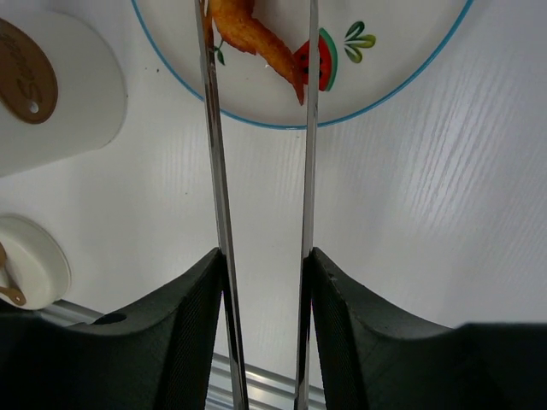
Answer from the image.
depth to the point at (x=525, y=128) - 0.198 metres.
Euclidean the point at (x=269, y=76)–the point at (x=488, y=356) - 0.213 metres.
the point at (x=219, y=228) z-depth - 0.279 metres.
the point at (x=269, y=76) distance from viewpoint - 0.218 metres.
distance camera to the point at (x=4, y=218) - 0.347 metres.
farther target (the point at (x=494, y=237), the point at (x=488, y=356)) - The point at (x=494, y=237).
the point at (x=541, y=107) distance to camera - 0.192 metres.
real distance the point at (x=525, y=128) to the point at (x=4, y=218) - 0.461 metres.
